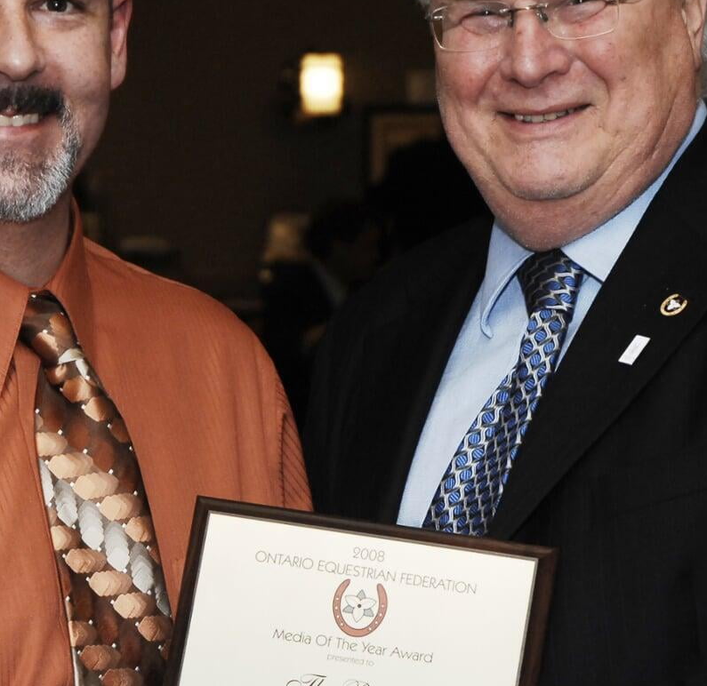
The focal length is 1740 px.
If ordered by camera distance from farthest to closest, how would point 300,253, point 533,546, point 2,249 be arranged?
1. point 300,253
2. point 2,249
3. point 533,546

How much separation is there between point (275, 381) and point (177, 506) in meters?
0.25

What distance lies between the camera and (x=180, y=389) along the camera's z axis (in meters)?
1.97

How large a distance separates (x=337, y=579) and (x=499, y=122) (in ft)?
1.88

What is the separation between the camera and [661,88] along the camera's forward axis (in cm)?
189

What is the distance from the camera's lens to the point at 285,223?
9848 millimetres

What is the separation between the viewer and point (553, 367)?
1.82 m

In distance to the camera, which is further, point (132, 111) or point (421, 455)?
point (132, 111)

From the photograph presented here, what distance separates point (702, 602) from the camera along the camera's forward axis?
165cm

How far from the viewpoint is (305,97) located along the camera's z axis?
32.0 ft

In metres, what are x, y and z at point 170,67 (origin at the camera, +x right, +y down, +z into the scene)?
(-1.03, -1.55, 9.82)

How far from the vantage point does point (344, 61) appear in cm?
990

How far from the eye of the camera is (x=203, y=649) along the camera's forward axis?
1.64 m

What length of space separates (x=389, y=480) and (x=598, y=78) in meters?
0.50

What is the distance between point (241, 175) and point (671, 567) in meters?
8.42

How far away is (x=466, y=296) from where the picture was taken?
2133 mm

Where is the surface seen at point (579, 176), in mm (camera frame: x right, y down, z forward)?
(238, -176, 1860)

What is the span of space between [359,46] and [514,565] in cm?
853

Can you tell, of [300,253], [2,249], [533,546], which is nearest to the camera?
[533,546]

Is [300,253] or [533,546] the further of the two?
[300,253]

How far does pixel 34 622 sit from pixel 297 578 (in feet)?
0.90

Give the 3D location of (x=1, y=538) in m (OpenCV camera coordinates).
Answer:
(-0.35, 0.19, 1.70)

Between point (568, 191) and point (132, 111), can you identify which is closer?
point (568, 191)
